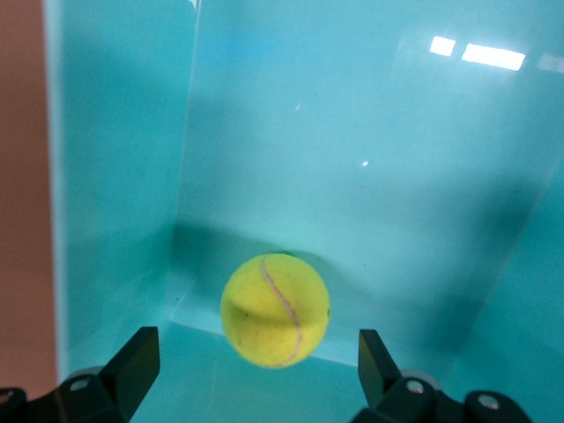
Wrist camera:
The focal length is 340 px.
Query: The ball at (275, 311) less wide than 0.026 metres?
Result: No
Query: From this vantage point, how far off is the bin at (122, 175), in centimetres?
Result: Maybe 15.6 centimetres.
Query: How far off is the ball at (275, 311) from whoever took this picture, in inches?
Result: Around 7.0 inches.
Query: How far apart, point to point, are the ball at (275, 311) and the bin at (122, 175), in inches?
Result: Close to 3.9 inches.
